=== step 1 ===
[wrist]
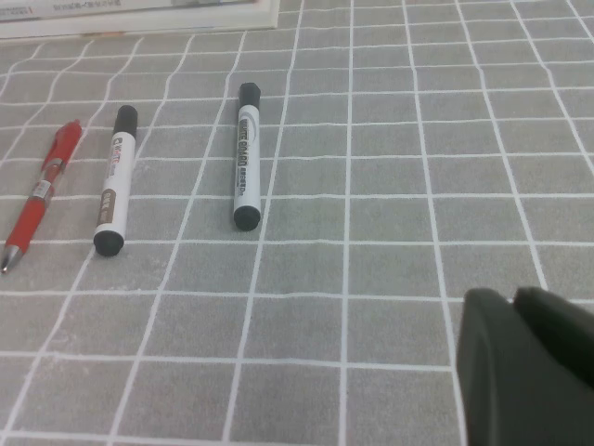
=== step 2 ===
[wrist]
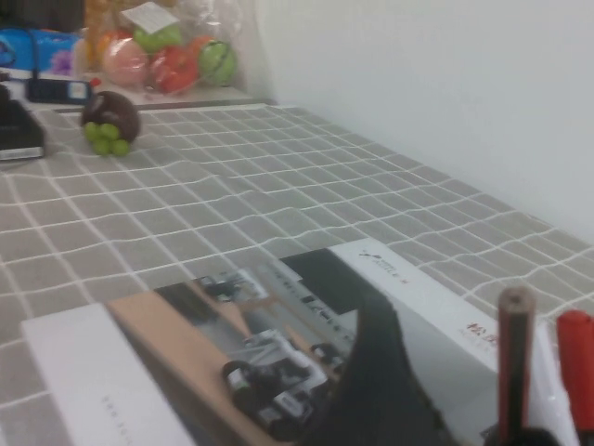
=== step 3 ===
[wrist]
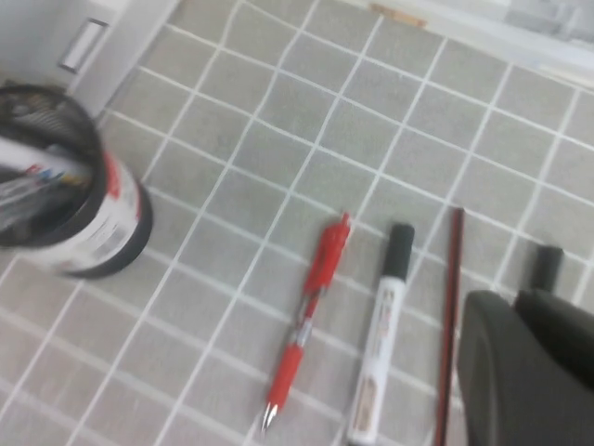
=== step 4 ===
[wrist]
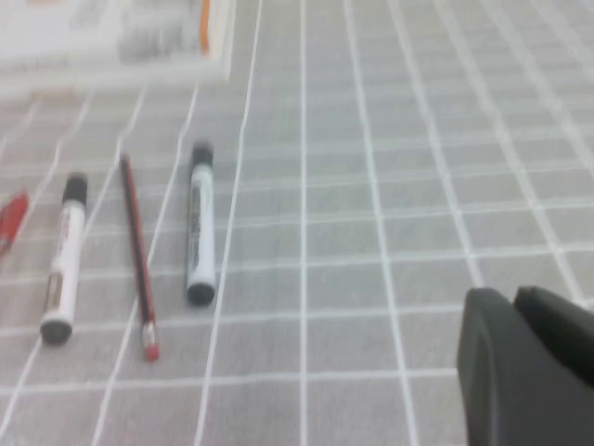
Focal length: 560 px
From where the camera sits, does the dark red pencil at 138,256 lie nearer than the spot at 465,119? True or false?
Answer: True
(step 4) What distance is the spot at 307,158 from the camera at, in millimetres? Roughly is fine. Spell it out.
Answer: Four hundred seven millimetres
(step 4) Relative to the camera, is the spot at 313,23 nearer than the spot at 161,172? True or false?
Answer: False
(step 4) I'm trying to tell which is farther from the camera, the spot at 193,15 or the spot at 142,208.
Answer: The spot at 193,15
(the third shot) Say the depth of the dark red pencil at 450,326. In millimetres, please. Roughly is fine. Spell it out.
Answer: Three hundred fifty-one millimetres
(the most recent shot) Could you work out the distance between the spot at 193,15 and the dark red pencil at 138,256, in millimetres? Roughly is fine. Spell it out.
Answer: Two hundred sixty-nine millimetres
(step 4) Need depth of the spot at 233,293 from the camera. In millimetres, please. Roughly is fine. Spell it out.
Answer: Three hundred seventeen millimetres
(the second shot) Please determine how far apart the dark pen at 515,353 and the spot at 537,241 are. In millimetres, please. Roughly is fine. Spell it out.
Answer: Five hundred twenty-eight millimetres
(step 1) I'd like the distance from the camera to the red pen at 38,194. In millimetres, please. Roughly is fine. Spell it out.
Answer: Three hundred forty-six millimetres
